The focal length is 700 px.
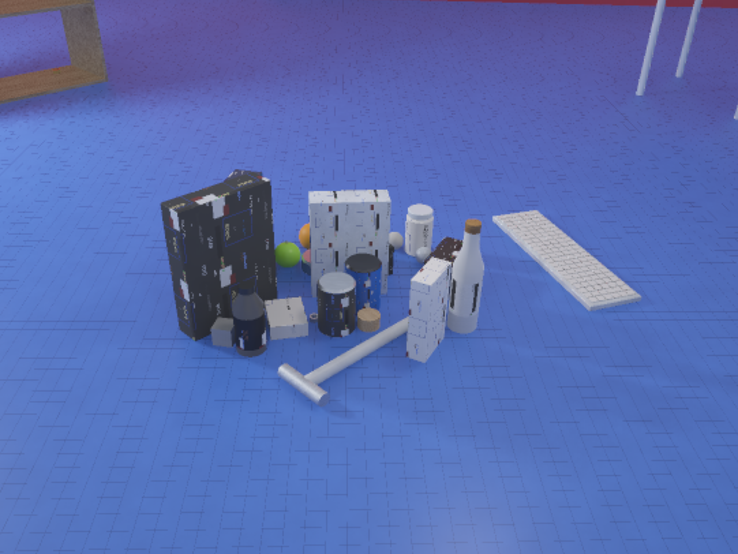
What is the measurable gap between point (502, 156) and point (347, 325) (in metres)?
1.06

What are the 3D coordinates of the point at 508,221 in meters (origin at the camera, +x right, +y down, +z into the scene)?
(0.351, -0.139, 1.768)

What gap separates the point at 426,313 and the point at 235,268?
14.92 inches

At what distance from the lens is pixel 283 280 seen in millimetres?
1538

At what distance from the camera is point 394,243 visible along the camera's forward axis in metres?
1.64

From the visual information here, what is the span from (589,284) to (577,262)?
93 millimetres

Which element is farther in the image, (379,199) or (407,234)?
(407,234)

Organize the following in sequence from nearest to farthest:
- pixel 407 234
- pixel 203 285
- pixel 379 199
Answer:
1. pixel 203 285
2. pixel 379 199
3. pixel 407 234

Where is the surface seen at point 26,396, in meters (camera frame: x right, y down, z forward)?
(-0.584, 0.204, 1.202)

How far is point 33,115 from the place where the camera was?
7.838 feet

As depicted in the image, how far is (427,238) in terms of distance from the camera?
161.0 cm

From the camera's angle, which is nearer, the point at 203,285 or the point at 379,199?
the point at 203,285

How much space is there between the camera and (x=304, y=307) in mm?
1450

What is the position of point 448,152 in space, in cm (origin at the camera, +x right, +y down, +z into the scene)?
(24.8, -39.0, 220.3)

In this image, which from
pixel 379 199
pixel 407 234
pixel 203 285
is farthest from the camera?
pixel 407 234

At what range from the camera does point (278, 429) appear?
3.762 feet

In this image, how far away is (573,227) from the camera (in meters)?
1.79

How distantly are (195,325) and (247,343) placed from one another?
0.12 metres

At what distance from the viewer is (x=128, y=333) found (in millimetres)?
1360

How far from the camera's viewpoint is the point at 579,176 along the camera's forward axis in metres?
2.06

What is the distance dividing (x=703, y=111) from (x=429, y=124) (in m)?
1.07

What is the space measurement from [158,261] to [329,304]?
0.49 metres
